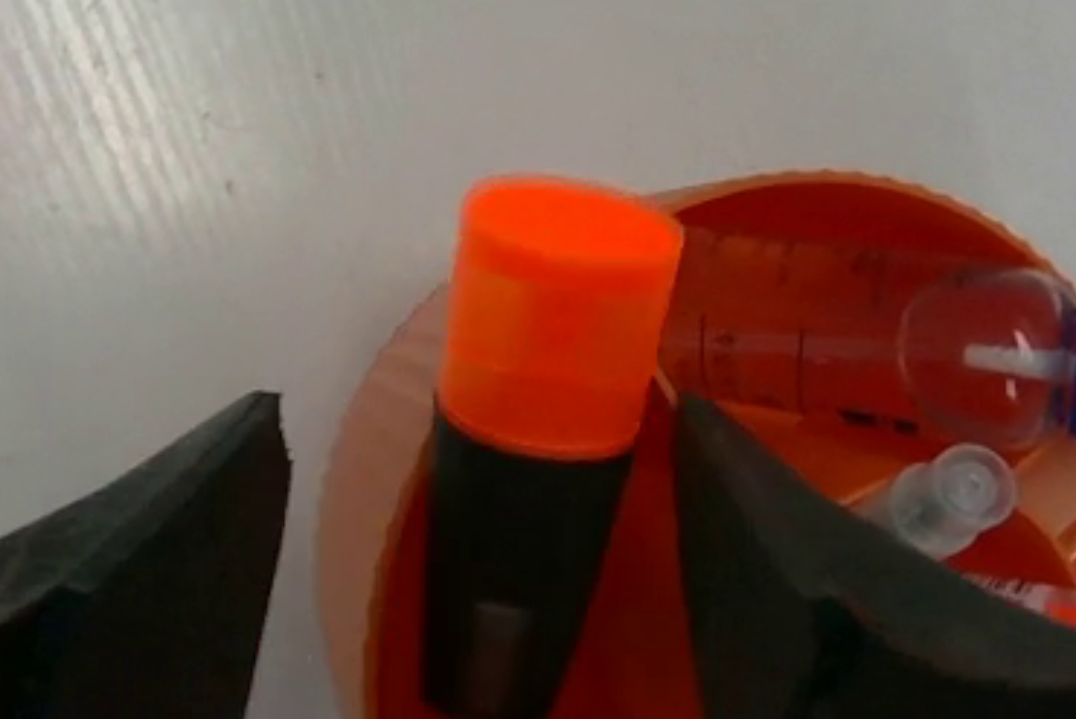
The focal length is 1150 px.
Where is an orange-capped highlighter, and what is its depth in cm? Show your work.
Position in the image: (562, 280)
Edges: (436, 434), (627, 472)
Size in pixels = sqrt((627 - 436)^2 + (472 - 434)^2) = 195 px
Actual size: about 2.4 cm
Distance from the camera = focal length * actual size / size in pixels = 1150 * 2.4 / 195 = 14.2 cm
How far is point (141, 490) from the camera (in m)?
0.107
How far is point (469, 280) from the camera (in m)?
0.136
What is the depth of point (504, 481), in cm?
13.9
